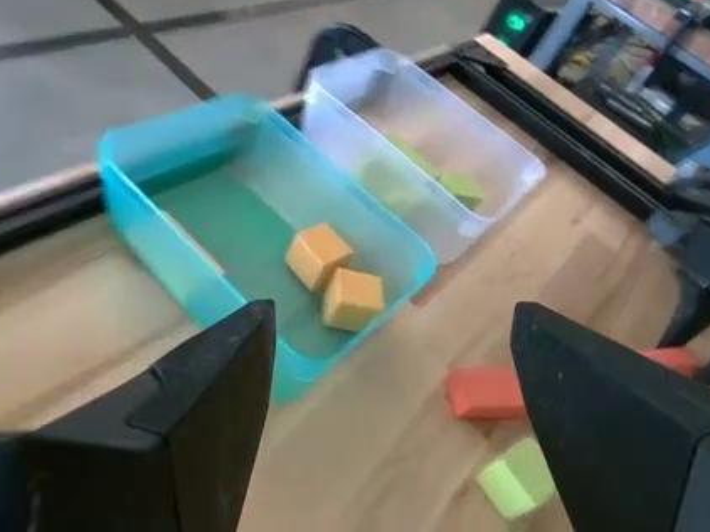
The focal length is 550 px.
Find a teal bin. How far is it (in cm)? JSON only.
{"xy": [212, 164], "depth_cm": 40.9}
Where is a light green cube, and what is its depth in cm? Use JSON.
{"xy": [515, 482], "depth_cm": 30.1}
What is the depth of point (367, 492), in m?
0.296
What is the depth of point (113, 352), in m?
0.298
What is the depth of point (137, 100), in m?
1.796
